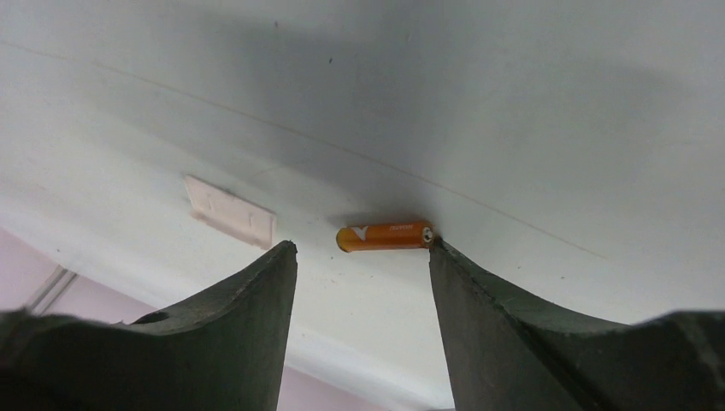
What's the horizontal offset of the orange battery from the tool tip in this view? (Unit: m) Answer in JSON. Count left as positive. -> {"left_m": -0.019}
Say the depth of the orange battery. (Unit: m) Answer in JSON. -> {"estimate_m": 0.137}
